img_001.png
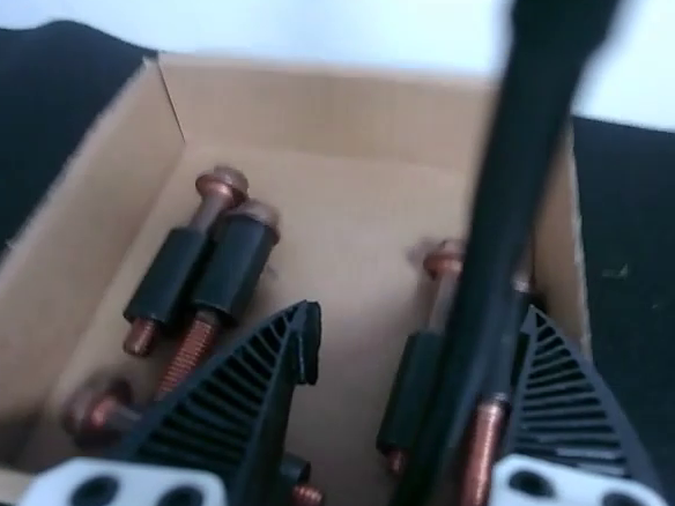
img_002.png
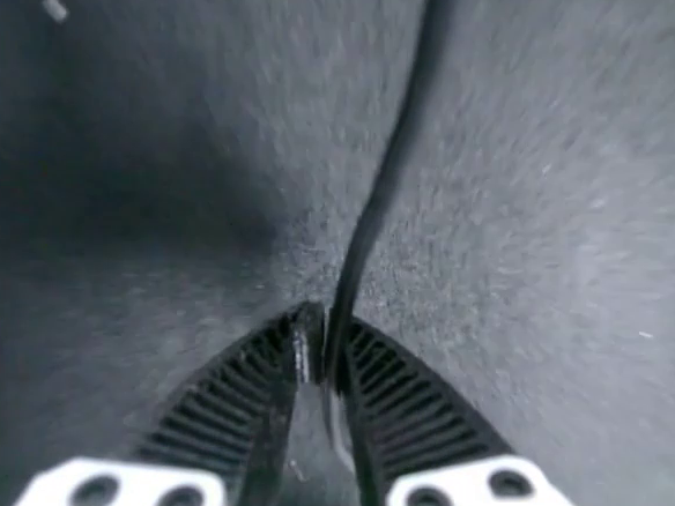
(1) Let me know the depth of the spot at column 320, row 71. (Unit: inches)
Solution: 5.7
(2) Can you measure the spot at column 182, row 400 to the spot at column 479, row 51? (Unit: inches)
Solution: 4.5
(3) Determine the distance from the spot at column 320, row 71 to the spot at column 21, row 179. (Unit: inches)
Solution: 3.8
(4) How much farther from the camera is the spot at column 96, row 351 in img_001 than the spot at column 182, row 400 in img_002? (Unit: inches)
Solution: 2.7
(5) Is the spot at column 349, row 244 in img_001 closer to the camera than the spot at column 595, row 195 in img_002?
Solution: Nope.
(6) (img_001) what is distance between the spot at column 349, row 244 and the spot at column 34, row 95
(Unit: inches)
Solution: 6.3
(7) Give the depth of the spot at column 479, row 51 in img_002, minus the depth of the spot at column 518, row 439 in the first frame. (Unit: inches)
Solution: 2.1
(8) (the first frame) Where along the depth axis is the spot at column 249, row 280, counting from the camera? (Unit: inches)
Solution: 6.2
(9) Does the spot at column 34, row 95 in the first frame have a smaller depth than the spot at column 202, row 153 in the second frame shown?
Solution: Nope.
